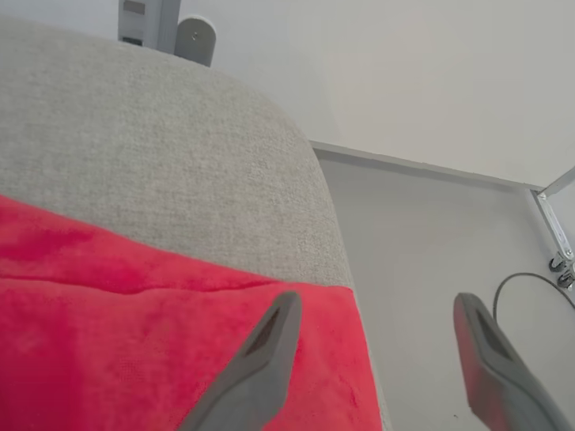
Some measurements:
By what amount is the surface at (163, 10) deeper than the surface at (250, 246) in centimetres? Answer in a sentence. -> From the viewpoint, the surface at (163, 10) is farther than the surface at (250, 246) by approximately 22.7 centimetres.
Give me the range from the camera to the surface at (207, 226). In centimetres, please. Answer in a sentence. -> The surface at (207, 226) appears at a camera distance of 25.1 centimetres.
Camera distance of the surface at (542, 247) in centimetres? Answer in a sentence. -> In camera coordinates, the surface at (542, 247) has a depth of 85.0 centimetres.
